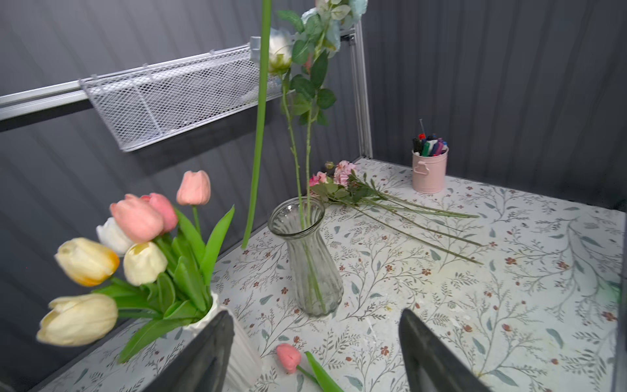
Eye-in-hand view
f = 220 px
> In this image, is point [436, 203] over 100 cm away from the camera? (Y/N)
N
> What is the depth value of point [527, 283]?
40.4 cm
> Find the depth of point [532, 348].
33.2 cm
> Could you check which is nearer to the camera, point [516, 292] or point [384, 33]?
point [516, 292]
